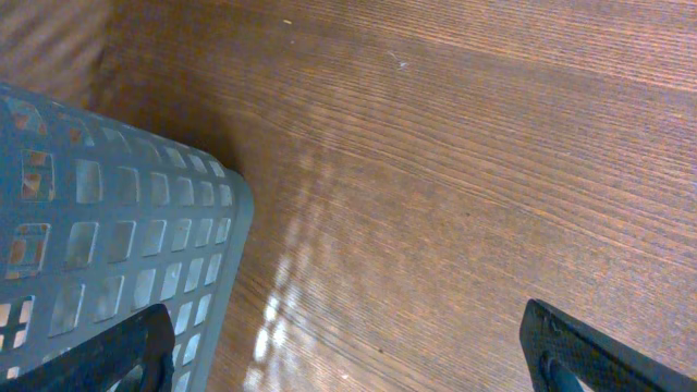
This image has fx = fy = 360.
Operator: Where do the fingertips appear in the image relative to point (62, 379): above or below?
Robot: In the image, the fingertips are above point (62, 379).
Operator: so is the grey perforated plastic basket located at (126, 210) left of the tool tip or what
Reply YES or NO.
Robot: YES
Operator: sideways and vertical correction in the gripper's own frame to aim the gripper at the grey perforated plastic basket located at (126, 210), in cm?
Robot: Move the gripper 12.7 cm to the left and 2.3 cm down.
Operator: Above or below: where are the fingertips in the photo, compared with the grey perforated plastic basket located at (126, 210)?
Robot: The fingertips appear below the grey perforated plastic basket located at (126, 210) in the photo.
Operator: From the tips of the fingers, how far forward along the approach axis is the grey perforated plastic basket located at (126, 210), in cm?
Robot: 10.6 cm or so.
